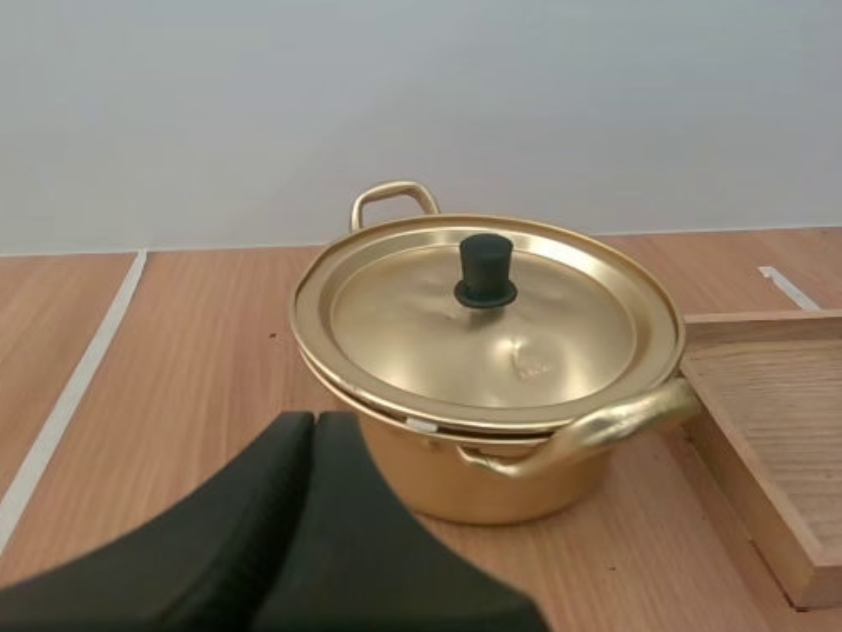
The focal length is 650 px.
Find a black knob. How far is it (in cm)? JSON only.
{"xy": [484, 287], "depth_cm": 27.9}
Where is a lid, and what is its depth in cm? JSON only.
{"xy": [462, 322], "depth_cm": 27.3}
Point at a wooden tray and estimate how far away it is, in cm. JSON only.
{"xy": [799, 437], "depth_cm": 30.2}
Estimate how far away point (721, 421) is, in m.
0.291
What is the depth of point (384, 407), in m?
0.232
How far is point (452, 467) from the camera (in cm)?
24.5
